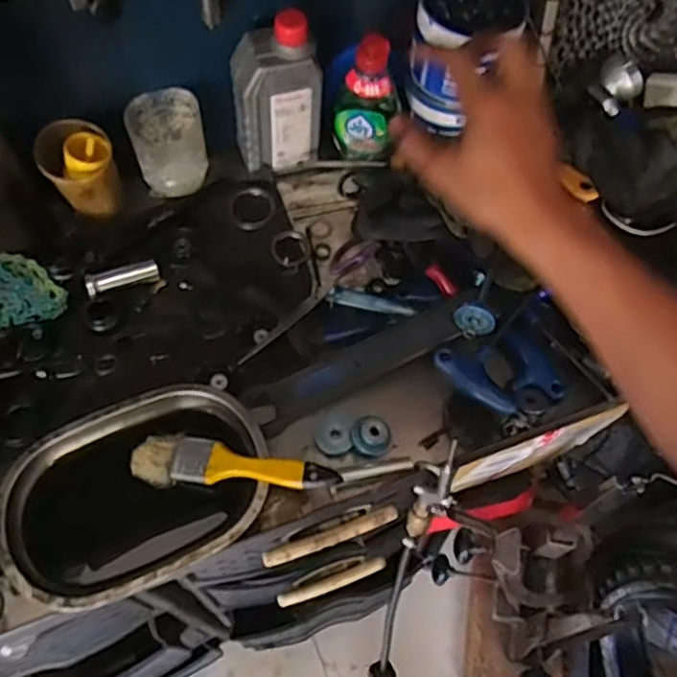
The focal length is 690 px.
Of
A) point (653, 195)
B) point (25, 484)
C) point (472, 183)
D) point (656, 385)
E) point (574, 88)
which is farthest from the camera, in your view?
point (574, 88)

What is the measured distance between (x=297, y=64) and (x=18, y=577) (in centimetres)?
49.7

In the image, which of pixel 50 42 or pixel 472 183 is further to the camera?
pixel 50 42

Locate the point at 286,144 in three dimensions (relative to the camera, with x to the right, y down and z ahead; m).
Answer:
(-0.054, -0.202, 0.712)

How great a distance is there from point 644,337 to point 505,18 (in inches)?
15.23

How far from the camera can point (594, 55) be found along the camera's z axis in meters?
0.718

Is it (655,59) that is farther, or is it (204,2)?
(655,59)

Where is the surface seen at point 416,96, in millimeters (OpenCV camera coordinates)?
(80, -247, 700)

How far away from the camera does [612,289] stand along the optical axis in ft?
1.407

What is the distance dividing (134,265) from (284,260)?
14.8 centimetres

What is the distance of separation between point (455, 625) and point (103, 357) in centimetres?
94.5

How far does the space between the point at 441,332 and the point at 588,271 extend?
241 mm

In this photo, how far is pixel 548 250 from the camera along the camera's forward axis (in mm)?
452

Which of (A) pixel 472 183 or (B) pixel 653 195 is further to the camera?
(B) pixel 653 195

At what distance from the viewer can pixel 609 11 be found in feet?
2.246

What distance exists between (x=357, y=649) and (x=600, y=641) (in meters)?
0.439

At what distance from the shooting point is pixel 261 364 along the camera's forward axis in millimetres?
636

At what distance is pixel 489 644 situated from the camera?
126.0 cm

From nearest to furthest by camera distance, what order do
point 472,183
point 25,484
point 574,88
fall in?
1. point 472,183
2. point 25,484
3. point 574,88

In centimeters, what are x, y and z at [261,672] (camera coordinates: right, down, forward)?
(-14.1, 61.0, 125.1)

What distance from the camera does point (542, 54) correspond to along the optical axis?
683mm

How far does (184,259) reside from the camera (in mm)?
688

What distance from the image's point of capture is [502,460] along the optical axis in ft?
3.305
